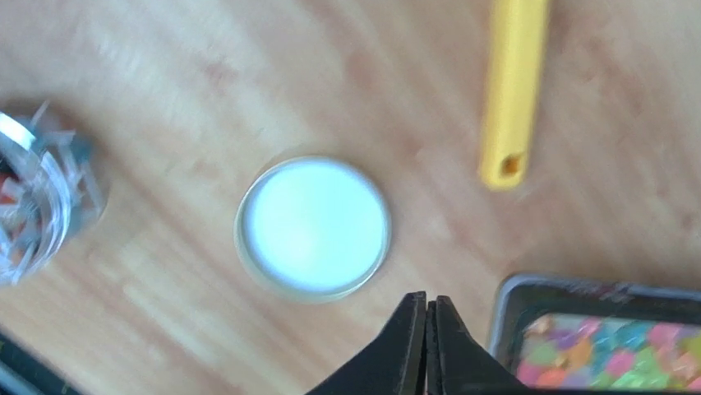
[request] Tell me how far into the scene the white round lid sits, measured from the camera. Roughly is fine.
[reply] Around 312 mm.
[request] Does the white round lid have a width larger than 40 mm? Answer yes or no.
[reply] Yes.
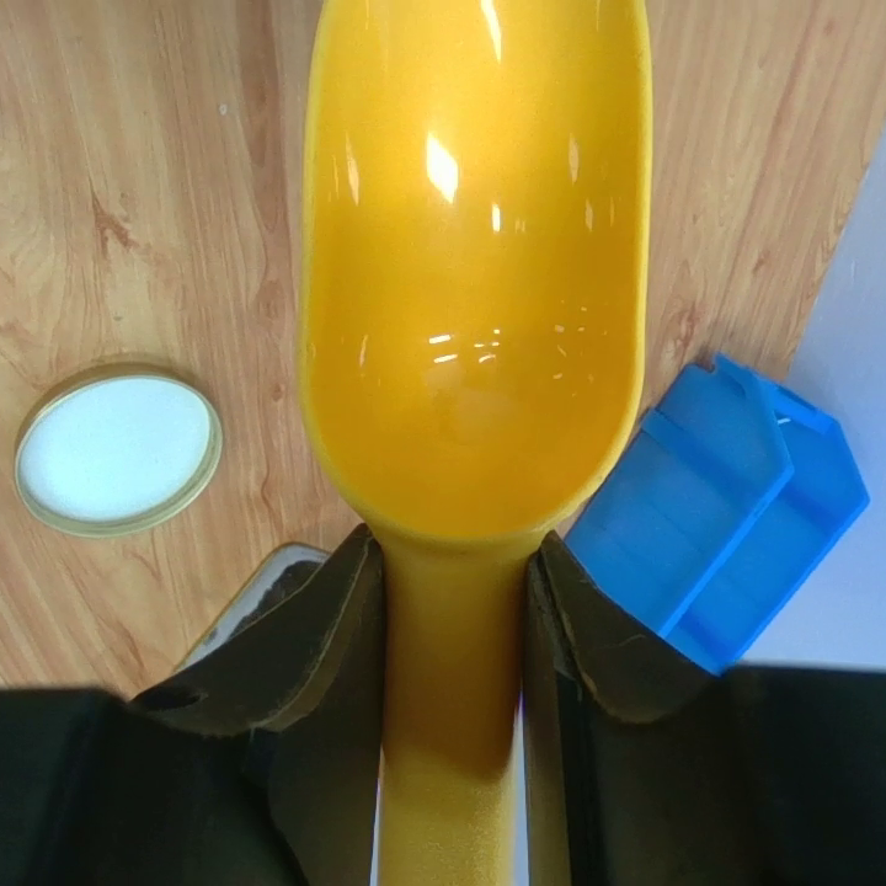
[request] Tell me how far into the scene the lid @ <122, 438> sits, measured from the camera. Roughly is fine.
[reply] Around 343 mm.
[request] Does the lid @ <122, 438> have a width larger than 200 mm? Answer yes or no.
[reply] No.
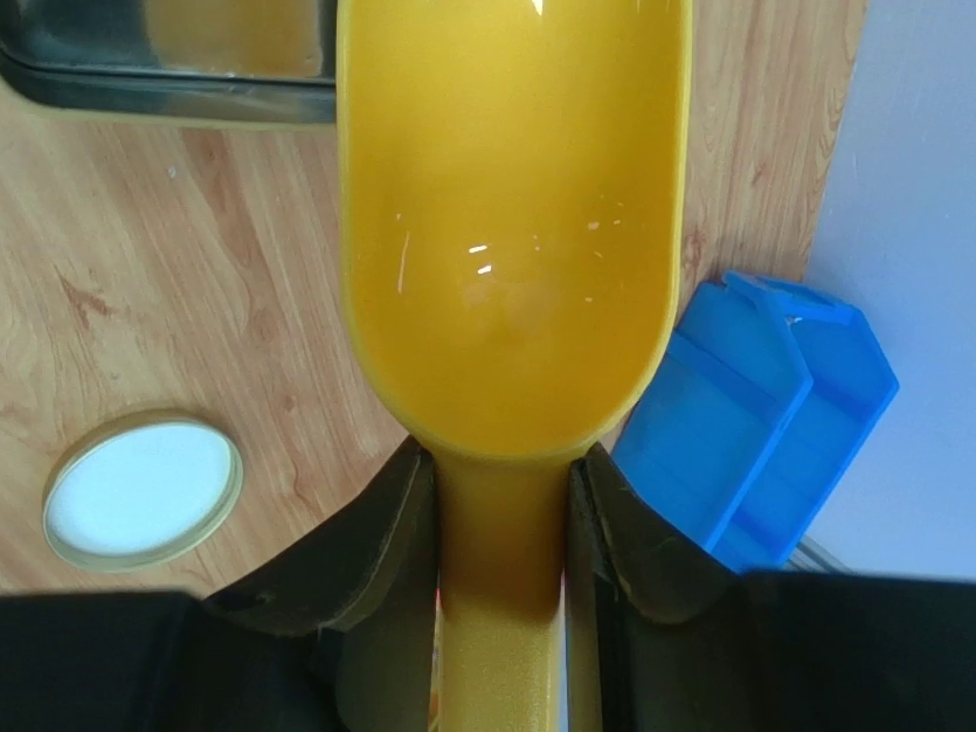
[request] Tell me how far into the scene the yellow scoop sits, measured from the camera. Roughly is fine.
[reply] Around 119 mm.
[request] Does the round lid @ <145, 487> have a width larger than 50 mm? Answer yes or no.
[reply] Yes.
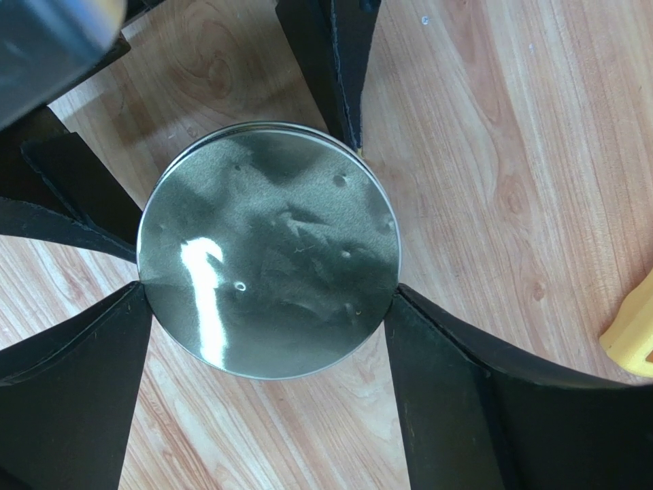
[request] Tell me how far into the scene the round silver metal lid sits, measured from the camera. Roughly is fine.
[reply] Around 130 mm.
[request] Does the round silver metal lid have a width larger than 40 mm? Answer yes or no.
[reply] Yes.
